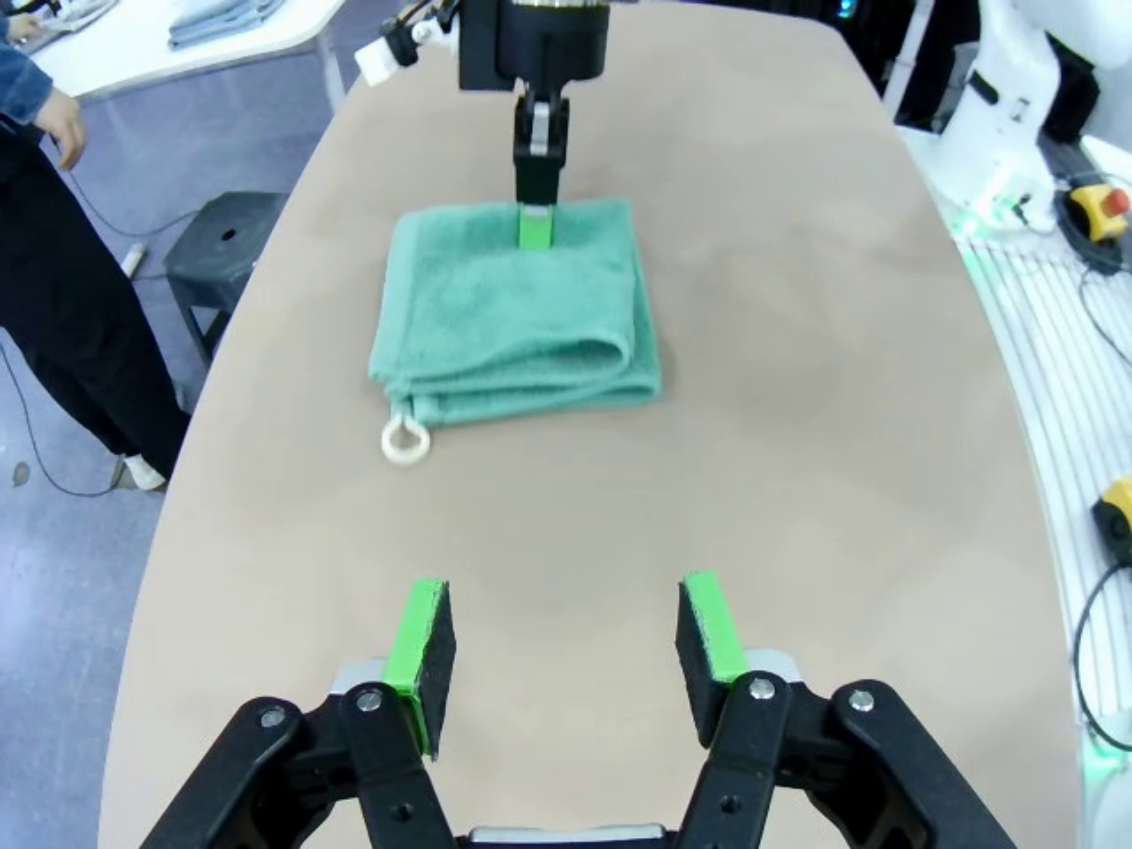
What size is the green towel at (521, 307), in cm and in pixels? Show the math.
Physical size ≈ 17.8 cm
Edges: (379, 322), (647, 294)
Size in the image = √((647 - 379)² + (322 - 294)²) = 269 px
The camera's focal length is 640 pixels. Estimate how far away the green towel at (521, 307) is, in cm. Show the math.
Distance from the camera = focal length × physical size / size in the image = 640 × 17.8 / 269 = 42.3 cm
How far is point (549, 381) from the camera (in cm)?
38.6
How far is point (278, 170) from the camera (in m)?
1.94
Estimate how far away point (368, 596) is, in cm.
33.9
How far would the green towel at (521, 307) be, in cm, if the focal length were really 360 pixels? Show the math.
Distance from the camera = focal length × physical size / size in the image = 360 × 17.8 / 269 = 23.8 cm
